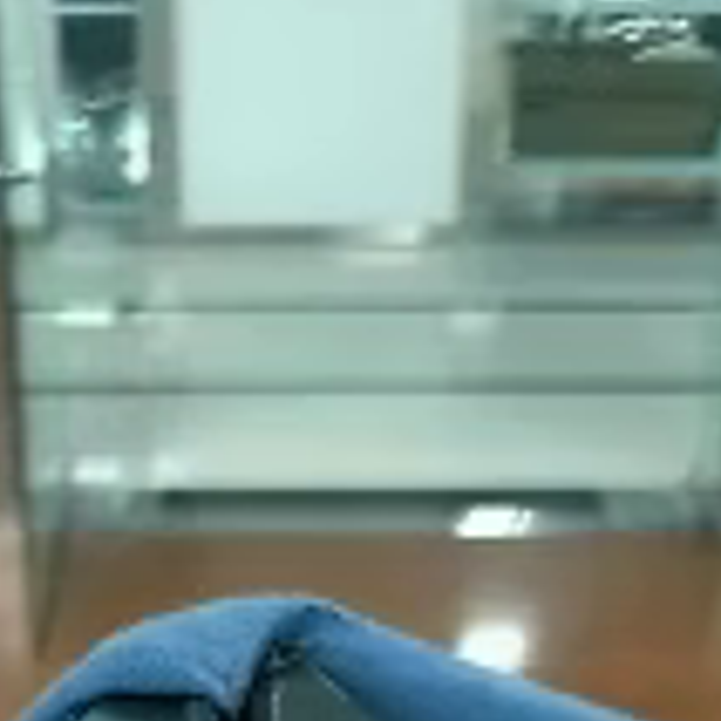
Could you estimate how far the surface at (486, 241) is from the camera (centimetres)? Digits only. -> 197.6
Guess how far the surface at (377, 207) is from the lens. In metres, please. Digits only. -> 1.946
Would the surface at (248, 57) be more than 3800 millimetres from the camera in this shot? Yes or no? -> no
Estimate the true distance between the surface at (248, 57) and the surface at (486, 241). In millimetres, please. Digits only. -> 361
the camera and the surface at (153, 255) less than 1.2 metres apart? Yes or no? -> no
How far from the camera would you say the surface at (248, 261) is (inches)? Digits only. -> 77.2
